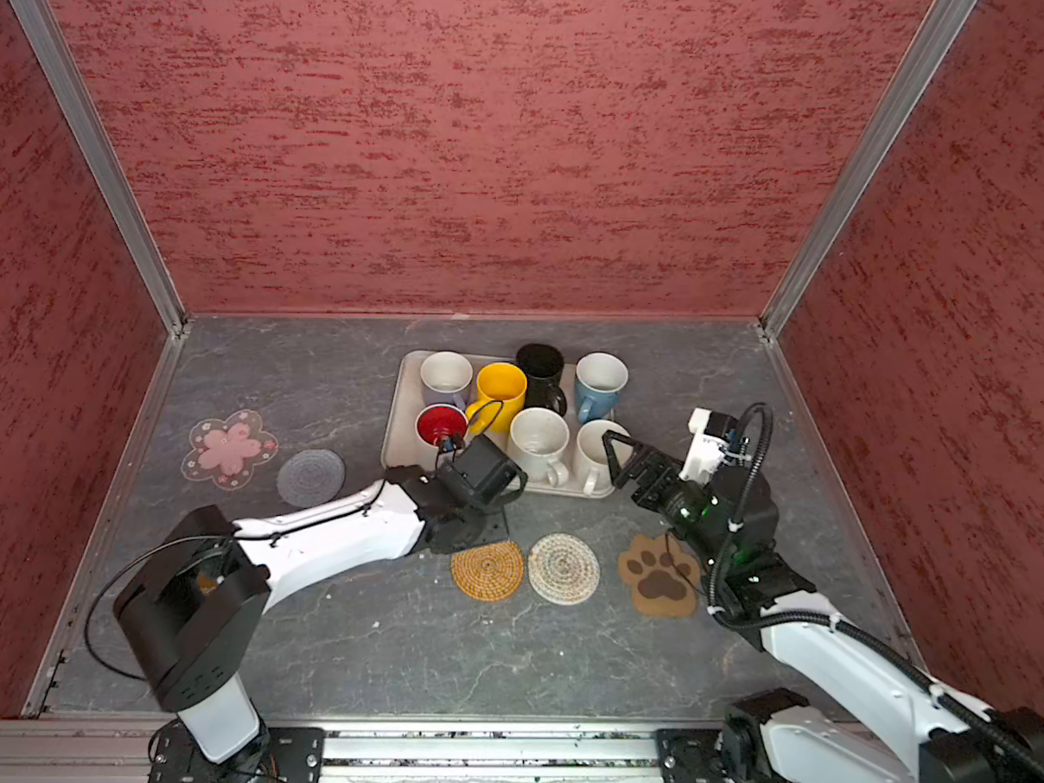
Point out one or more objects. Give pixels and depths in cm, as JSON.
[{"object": "brown paw coaster", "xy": [660, 576], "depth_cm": 90.5}, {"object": "white mug purple band", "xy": [445, 377], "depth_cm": 109.6}, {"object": "pink flower coaster", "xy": [225, 453], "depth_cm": 104.9}, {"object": "black mug", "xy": [541, 363], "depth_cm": 103.8}, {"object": "aluminium mounting rail", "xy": [19, 763], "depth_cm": 77.8}]
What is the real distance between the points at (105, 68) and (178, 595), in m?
0.79
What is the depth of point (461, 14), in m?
0.83
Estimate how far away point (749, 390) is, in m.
1.13
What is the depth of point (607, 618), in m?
0.87
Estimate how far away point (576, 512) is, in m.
0.98
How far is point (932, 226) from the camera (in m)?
0.86
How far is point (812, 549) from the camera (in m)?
0.94
